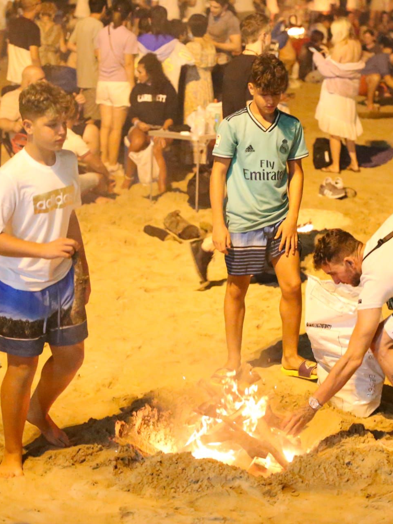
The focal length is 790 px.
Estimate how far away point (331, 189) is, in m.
9.52
